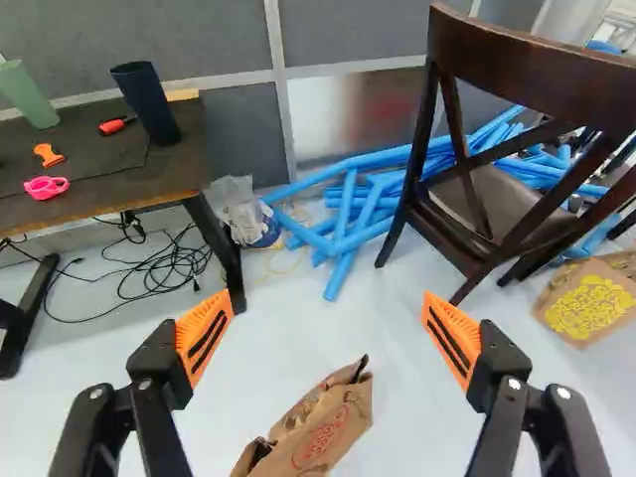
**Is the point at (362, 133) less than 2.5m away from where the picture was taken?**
yes

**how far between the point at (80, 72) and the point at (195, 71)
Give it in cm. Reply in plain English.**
The point at (195, 71) lies at a distance from the point at (80, 72) of about 37.1cm.

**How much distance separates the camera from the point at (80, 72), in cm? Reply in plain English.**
Looking through the camera, the point at (80, 72) is about 77.3cm away.

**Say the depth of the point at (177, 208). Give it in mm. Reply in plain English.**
Looking through the camera, the point at (177, 208) is about 1248mm away.

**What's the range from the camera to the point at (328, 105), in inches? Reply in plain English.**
Looking through the camera, the point at (328, 105) is about 43.1in away.

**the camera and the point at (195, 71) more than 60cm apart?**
yes

